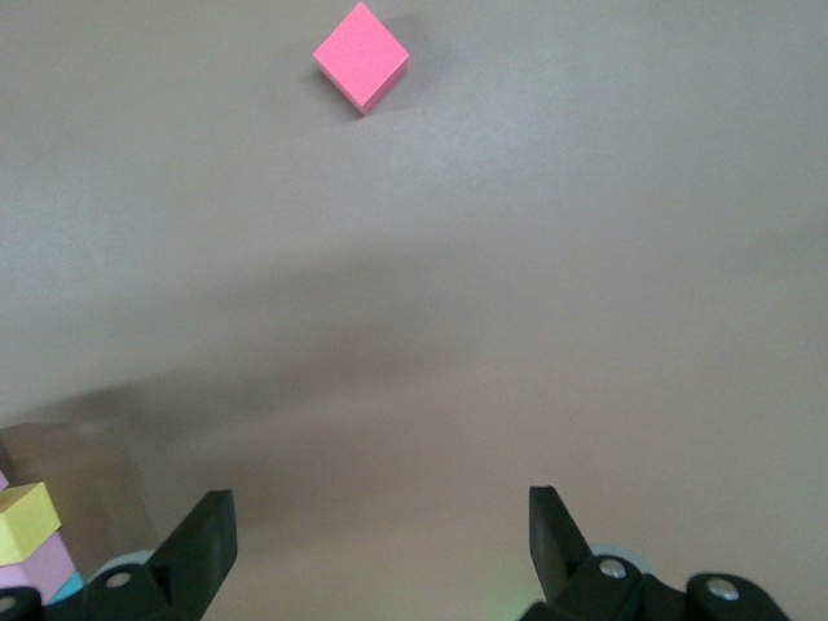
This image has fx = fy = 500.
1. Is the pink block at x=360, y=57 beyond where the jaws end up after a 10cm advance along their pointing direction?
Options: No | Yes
Yes
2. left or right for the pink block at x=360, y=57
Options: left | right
left
